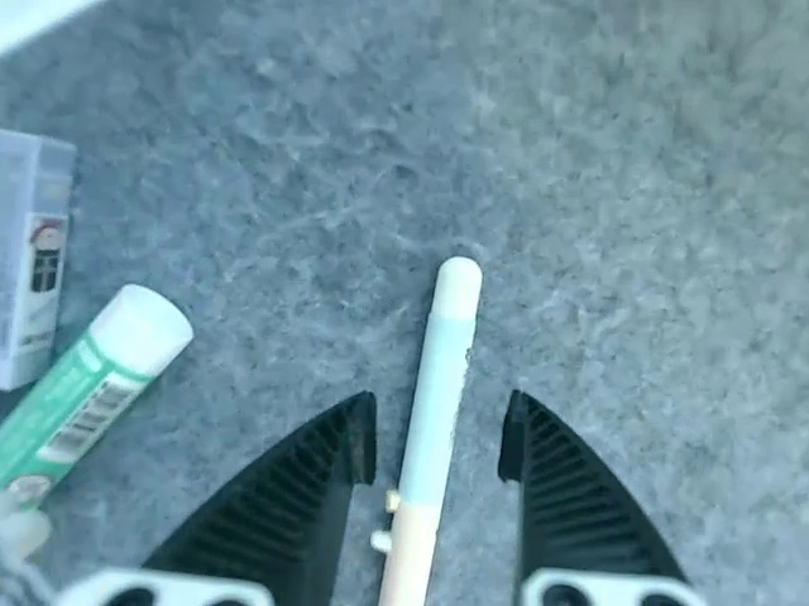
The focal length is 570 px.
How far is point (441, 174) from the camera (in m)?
0.152
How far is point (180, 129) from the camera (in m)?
0.149
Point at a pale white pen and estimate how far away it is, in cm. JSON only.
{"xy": [436, 380], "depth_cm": 15.0}
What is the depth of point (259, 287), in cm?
15.3
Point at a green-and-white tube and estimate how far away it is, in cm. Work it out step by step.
Pixel: (89, 380)
Edge pixels: (53, 364), (114, 421)
Span in pixels = sqrt((114 - 53)**2 + (421 - 364)**2) = 83 px
Real span ~ 2.0 cm
Distance = focal length * real span / span in pixels = 570 * 2.0 / 83 = 13.7 cm
